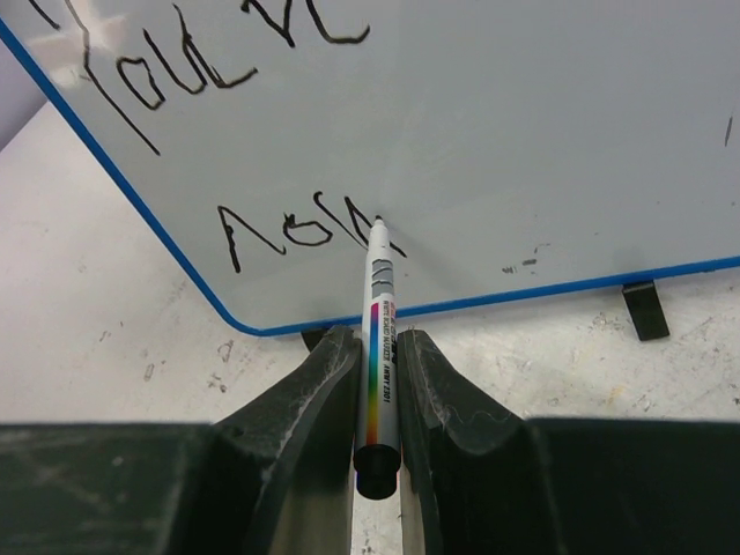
Q: Depth comparison between the marker at pixel <377, 289> and the spot at <328, 323>: which is farther? Format: JSON
A: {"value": "spot at <328, 323>"}
Q: Depth comparison between the spot at <693, 88> and the spot at <594, 223>: which is farther? Format: JSON
A: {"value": "spot at <594, 223>"}
Q: Depth comparison between the spot at <424, 442> and the spot at <593, 398>: which is farther? Format: JSON
A: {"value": "spot at <593, 398>"}
